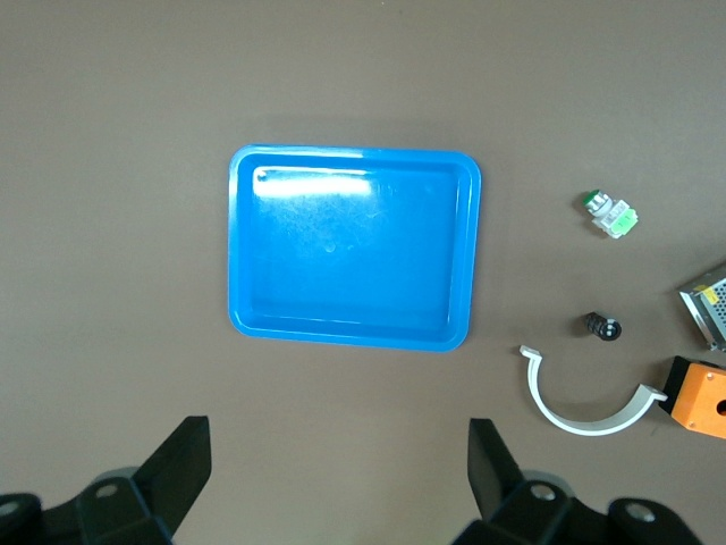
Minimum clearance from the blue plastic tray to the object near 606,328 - 15.5 cm
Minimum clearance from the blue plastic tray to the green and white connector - 13.5 cm
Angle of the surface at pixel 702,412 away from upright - 87°
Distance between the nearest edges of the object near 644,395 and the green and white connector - 17.3 cm
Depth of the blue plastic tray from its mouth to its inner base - 2.8 cm
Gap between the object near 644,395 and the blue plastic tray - 7.4 cm
